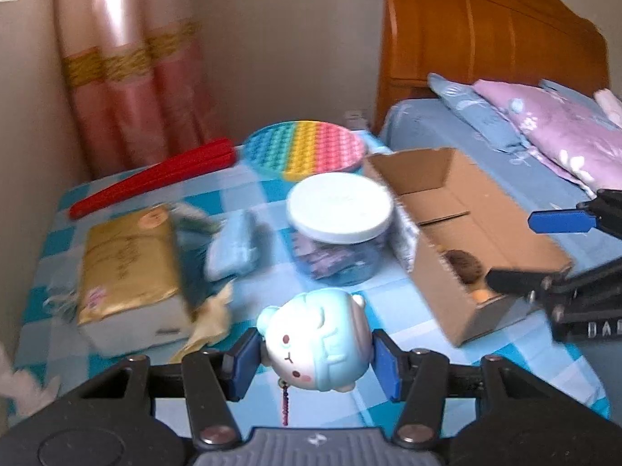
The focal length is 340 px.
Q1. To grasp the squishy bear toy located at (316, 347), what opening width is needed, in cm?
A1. About 4.4 cm, judging by the image.

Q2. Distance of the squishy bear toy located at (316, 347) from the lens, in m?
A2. Roughly 0.123 m from the viewpoint.

